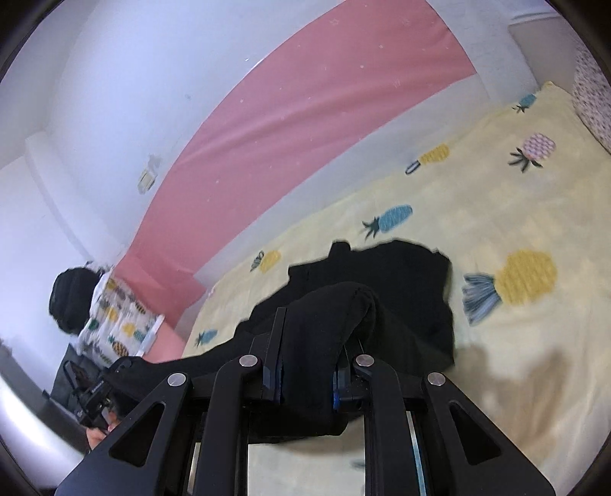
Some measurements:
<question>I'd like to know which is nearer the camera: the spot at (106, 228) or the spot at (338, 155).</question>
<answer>spot at (338, 155)</answer>
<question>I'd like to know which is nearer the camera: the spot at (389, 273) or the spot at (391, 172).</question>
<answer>spot at (389, 273)</answer>
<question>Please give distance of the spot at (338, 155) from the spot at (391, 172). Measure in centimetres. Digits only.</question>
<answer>19.6</answer>
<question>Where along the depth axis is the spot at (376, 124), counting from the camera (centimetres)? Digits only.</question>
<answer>66.9</answer>
